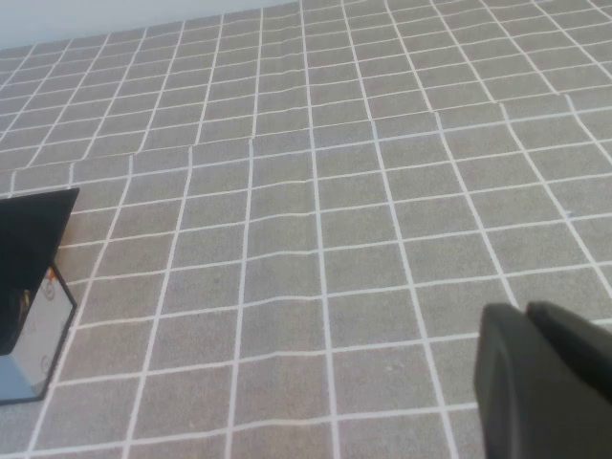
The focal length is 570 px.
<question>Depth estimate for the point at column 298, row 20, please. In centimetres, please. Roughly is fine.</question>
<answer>67 centimetres.</answer>
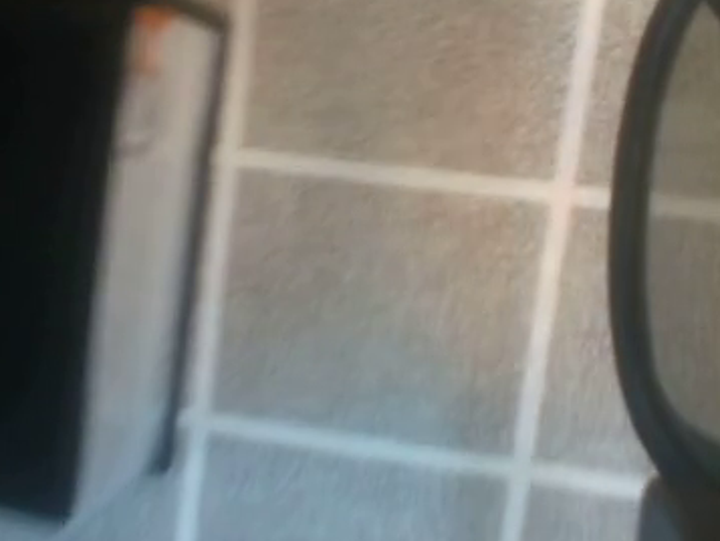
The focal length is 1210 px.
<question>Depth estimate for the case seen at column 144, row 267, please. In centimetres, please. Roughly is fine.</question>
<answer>16 centimetres.</answer>
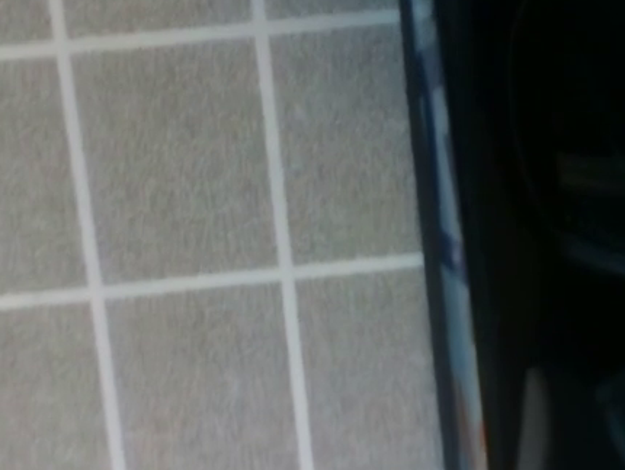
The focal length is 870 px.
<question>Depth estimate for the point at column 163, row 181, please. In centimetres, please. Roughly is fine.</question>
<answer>18 centimetres.</answer>
